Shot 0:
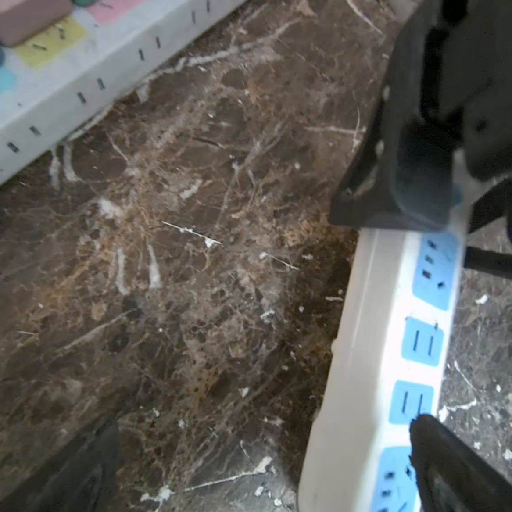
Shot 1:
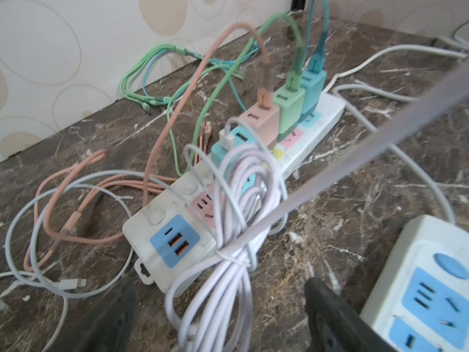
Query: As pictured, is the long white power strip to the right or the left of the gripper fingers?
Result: Left.
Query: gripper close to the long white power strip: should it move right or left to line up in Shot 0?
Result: Right.
